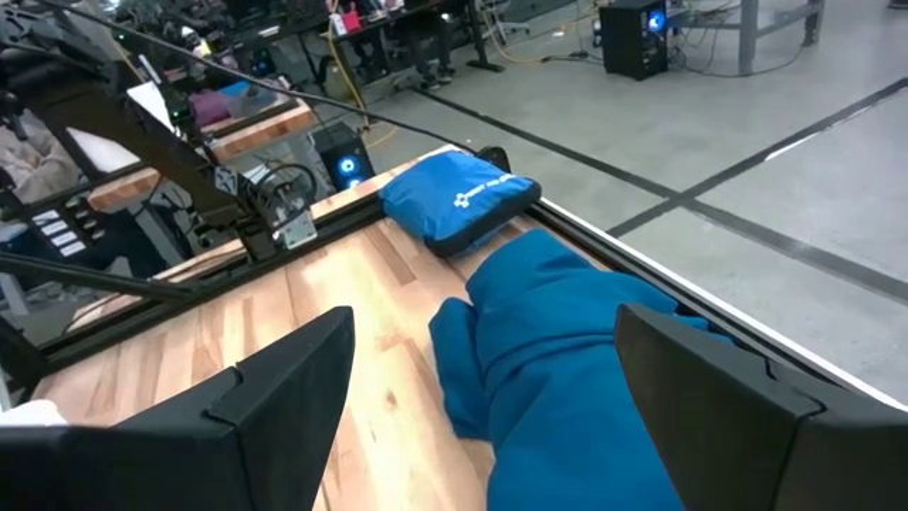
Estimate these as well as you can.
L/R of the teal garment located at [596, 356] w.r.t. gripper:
right
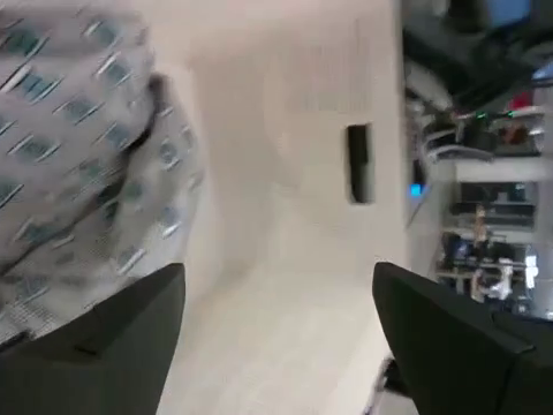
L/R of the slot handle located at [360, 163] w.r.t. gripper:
right
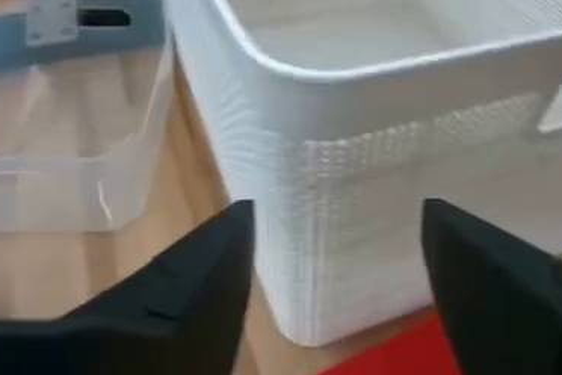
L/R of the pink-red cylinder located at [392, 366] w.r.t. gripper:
right
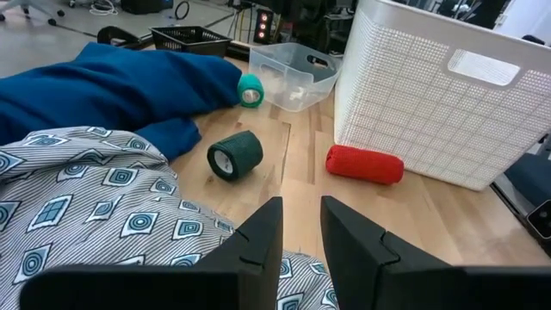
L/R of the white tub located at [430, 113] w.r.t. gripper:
right
